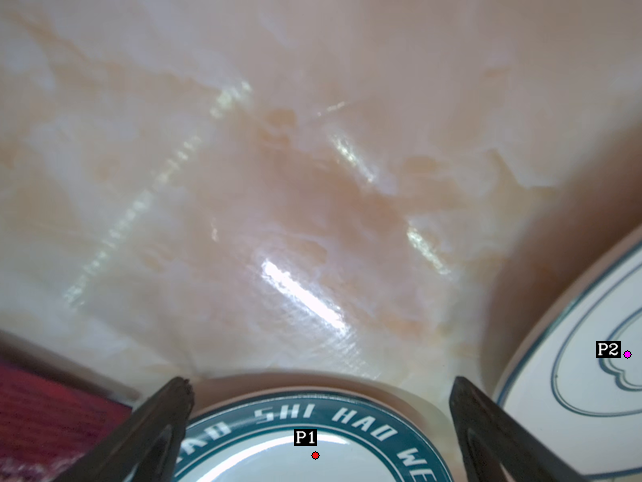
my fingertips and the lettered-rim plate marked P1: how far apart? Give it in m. 0.051 metres
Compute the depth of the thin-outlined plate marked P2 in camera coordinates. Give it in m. 0.115 metres
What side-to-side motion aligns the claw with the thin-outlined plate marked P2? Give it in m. 0.133 metres right
